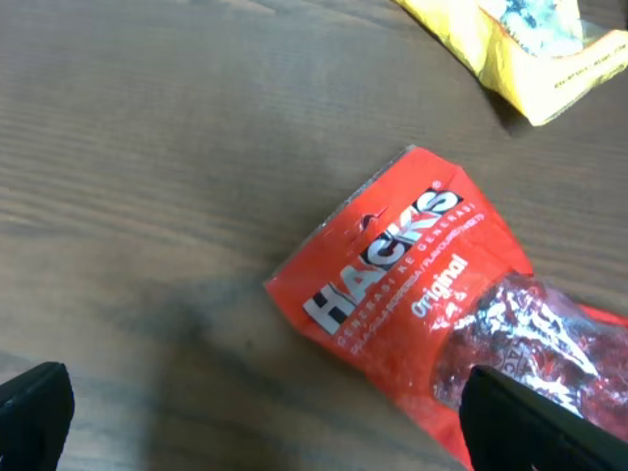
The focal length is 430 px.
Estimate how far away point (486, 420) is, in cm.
8.5
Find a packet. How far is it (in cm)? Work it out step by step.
Location: (407, 287)
Edge pixels: (423, 427), (536, 280)
Size in the image = sqrt((536 - 423)^2 + (427 - 280)^2) = 185 px
Actual size: about 7.5 cm
Distance from the camera = focal length * actual size / size in the image = 430 * 7.5 / 185 = 17.4 cm
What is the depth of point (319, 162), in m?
0.239
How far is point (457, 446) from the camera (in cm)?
17.1
